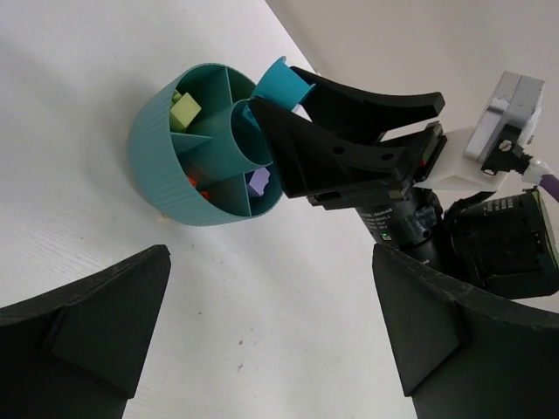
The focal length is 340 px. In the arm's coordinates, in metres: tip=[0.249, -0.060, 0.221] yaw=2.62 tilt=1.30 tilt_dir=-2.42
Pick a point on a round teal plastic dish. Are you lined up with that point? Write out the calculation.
Round teal plastic dish: at (220, 147)
Where the gripper would land, going straight down: (83, 278)
Gap right in the image ≈ 0.061 m
Gap up in the image ≈ 0.110 m
Image right, in the arm's axes = (cos(yaw), sin(yaw)) = (cos(2.62), sin(2.62)) = (-0.867, 0.498)
Image up, in the arm's axes = (-sin(yaw), cos(yaw)) = (-0.498, -0.867)
Move = gap right × image right + gap up × image up = 0.061 × (-0.867, 0.498) + 0.110 × (-0.498, -0.867) = (-0.108, -0.065) m
Goal = tip + move = (0.249, -0.060) + (-0.108, -0.065) = (0.141, -0.125) m
Distance to move = √((-0.108)² + (-0.065)²) = 0.126 m
Lined up (within 0.02 m)? 0.126 ≥ 0.02, so no
